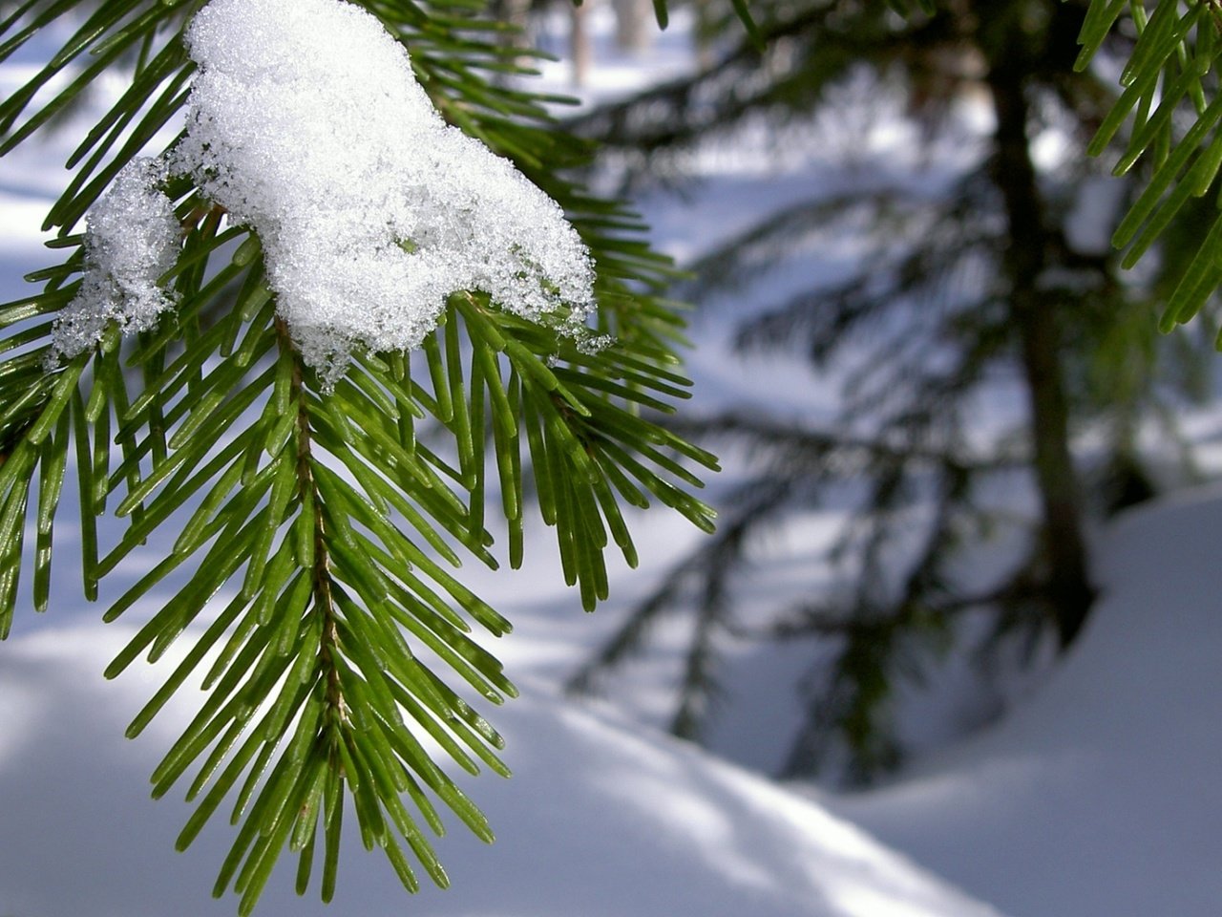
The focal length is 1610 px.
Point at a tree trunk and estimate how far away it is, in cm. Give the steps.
Location: (1037, 341)
Edge pixels: (1012, 29), (1070, 640)
Apparent size = sqrt((1070 - 1012)^2 + (640 - 29)^2) = 614 px
Real size ≈ 100.0 cm
Distance from the camera = focal length * real size / apparent size = 1610 * 100.0 / 614 = 262.2 cm
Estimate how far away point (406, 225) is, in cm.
111.7
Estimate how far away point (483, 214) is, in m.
1.136
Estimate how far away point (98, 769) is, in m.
1.434
